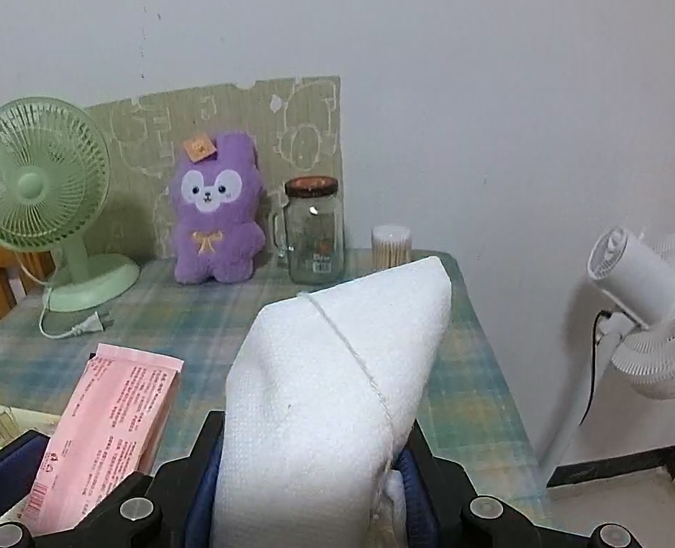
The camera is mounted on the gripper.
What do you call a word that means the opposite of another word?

A word with the opposite meaning is called an antonym.

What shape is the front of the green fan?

The front of the green fan is round.

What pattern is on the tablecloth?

A plaid pattern

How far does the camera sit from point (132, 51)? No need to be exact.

58 cm

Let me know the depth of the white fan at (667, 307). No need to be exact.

53 cm

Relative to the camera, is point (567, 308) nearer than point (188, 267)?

no

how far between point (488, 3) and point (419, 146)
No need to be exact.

26 cm

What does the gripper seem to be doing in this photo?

It seems to be holding up a folded white cloth over a table.

